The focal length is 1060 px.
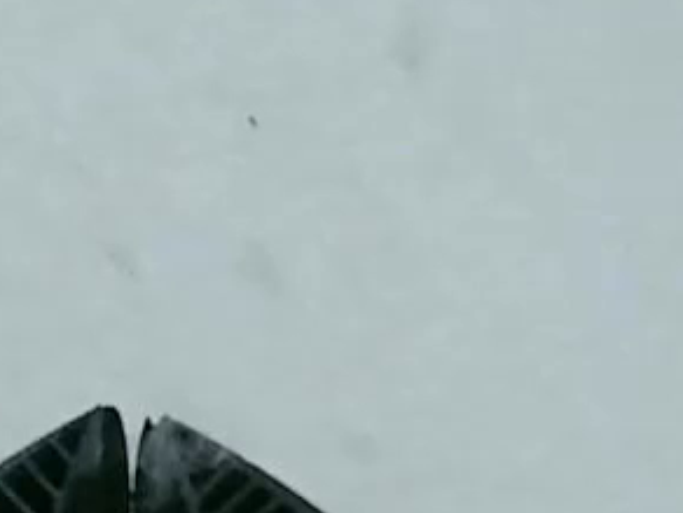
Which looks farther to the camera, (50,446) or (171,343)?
(171,343)

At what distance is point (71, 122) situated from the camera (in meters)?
0.206

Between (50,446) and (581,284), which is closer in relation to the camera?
(50,446)

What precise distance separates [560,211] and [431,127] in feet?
0.100

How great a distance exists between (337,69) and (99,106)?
0.164ft

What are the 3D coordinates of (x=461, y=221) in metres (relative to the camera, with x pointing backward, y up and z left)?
(-0.218, 0.007, -0.023)

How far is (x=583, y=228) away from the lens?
0.223 metres

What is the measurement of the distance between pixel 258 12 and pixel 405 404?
0.285ft

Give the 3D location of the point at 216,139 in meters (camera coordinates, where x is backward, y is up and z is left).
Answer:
(-0.212, 0.023, 0.025)

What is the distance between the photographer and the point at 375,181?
217 mm

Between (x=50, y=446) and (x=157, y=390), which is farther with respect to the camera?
(x=157, y=390)

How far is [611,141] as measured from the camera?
23.2 centimetres

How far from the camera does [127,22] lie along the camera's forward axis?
0.217 m

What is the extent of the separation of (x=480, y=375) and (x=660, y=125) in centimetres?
6.9

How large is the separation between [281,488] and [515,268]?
0.364ft

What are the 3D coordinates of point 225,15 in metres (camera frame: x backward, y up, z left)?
(-0.223, 0.050, 0.024)

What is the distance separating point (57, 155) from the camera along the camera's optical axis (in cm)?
20.3

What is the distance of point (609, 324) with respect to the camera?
0.216 meters

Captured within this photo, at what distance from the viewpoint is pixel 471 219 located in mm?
218

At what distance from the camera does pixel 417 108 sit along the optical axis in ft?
0.738

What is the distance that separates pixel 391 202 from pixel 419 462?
0.052 meters
